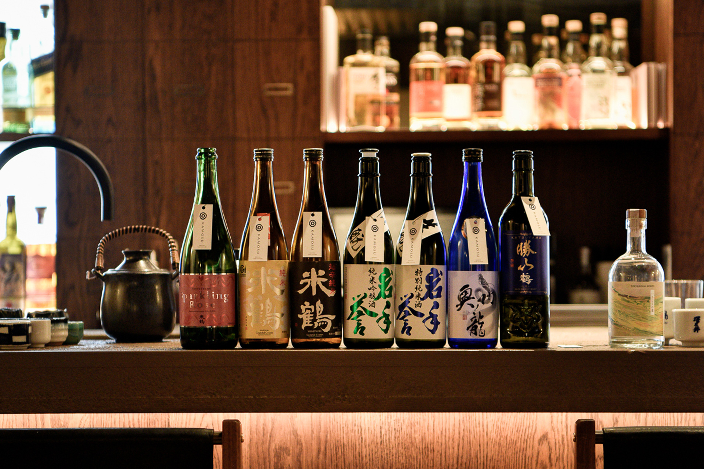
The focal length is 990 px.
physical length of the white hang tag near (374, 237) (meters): 0.08
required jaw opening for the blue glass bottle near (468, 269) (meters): 0.07
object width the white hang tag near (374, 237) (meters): 0.03
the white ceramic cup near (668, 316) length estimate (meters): 0.08
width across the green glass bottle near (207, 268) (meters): 0.08
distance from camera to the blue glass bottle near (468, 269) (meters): 1.49
